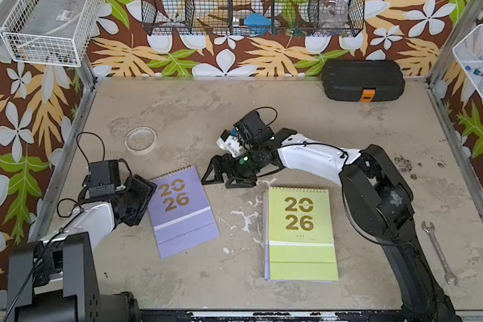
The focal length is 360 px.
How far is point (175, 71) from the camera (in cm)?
125.9
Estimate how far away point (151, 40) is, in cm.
116.4
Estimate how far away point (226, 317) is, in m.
0.787
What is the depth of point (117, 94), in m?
1.206
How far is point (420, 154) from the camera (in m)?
1.051
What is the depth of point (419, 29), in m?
1.115
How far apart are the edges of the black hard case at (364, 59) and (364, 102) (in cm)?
16.8
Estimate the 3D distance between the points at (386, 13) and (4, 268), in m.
1.204
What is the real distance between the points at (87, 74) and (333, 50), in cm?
83.4
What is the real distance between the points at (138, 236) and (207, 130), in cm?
36.6
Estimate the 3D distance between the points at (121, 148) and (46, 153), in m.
0.202
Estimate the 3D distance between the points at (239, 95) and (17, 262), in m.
0.841
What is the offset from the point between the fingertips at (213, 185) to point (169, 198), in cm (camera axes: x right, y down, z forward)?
-11.6, 3.5, 0.1
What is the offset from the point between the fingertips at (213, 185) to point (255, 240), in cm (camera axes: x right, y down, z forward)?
10.8, 12.7, -5.7
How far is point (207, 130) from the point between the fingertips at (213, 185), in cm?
21.5
